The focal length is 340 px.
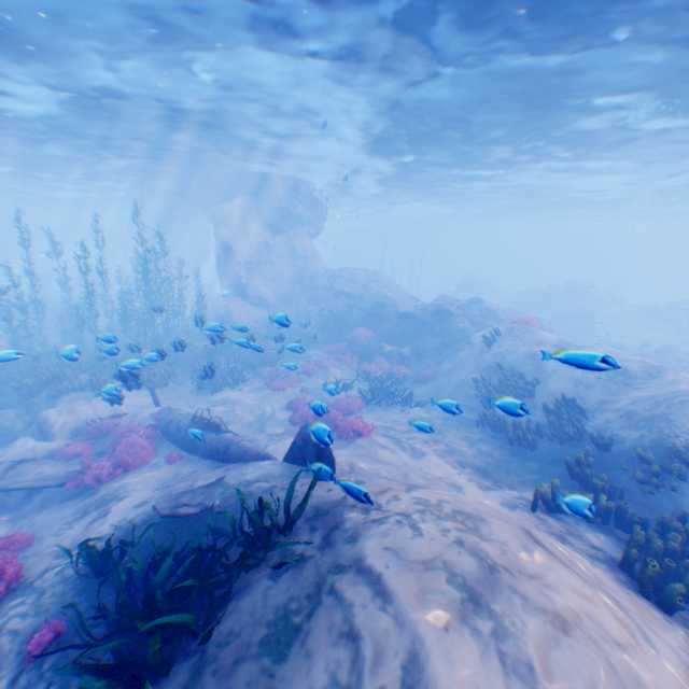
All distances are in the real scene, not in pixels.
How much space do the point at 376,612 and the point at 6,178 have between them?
44660mm

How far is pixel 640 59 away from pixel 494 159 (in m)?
11.7

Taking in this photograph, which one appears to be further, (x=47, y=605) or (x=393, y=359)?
(x=393, y=359)

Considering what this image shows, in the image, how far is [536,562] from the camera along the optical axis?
3740mm

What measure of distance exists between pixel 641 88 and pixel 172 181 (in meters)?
31.3

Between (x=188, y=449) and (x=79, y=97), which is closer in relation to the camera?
(x=188, y=449)

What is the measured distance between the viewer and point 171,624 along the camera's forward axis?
359cm

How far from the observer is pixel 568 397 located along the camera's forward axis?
11.3 meters

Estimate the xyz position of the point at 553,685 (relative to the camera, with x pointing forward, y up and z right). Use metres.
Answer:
(2.60, -2.57, 1.58)

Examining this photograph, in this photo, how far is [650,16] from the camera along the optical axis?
9.27 meters

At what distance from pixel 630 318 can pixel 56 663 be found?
3961 centimetres

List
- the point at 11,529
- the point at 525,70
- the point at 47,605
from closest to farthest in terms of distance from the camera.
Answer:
1. the point at 47,605
2. the point at 11,529
3. the point at 525,70

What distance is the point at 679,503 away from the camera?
6922mm

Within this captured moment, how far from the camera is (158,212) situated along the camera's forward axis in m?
34.6

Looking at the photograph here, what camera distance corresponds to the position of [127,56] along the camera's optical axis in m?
11.6

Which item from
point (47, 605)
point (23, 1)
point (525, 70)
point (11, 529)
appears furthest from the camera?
point (525, 70)

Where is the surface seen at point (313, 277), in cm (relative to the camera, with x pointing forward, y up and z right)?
(2845, 556, -253)

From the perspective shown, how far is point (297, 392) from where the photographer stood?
1664 centimetres

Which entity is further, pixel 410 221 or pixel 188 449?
pixel 410 221

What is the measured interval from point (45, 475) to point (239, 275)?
57.0ft

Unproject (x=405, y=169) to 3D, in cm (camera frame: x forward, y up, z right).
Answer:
(2538, 1289, 448)

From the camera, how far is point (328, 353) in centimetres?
2070

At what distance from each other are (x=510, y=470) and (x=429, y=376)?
9.67m
